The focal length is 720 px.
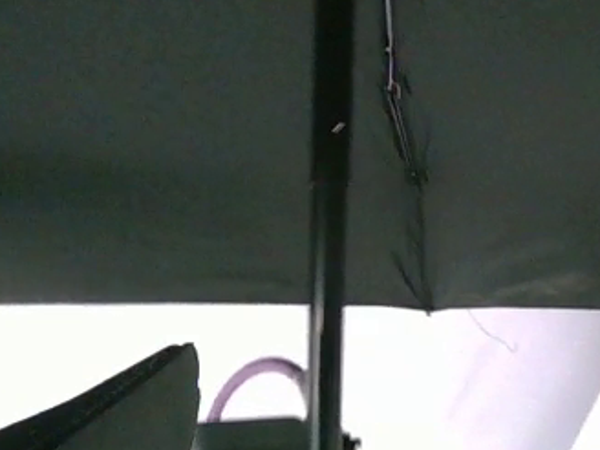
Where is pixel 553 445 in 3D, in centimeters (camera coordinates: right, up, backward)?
(27.3, -23.8, -72.9)

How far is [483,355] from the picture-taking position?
2.380 ft

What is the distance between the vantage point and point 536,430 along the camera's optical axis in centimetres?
72.8

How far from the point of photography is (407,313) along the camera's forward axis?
2.345 feet

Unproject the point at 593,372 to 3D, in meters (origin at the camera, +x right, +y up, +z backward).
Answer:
(0.323, -0.162, -0.744)

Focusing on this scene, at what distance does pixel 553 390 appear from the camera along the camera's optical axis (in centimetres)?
73.5

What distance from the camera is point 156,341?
66.6 cm

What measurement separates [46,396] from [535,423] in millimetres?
479

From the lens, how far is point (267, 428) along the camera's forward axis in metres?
0.230

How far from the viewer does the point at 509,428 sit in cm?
72.4

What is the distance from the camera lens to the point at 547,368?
735mm

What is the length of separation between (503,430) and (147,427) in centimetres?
67.0

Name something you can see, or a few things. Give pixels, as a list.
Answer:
- shaft (324, 202)
